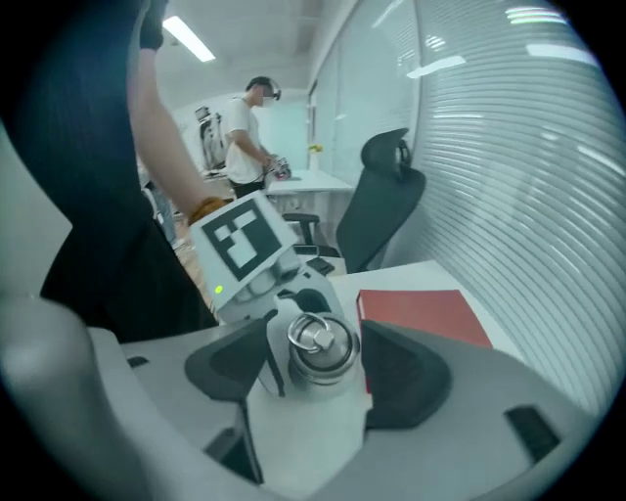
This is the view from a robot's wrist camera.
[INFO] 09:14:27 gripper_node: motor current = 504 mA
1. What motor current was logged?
504 mA
2. Tell me how far into the scene point (285, 240) sits, measured from the camera. Use metres.
0.134 m
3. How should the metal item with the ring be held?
Grip it gently but firmly around its round sides, keeping the ring on top free.
4. 0.14 m — is the spot at (320, 344) closer than that to the camera?
yes
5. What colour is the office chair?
The office chair is black.
6. Judging from the image, how far is point (419, 321) from point (308, 306) in metres?
0.193 m
7. In this picture, how far from the camera is point (308, 306) in metres?
0.186 m
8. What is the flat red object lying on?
The flat red object is lying on the white table.
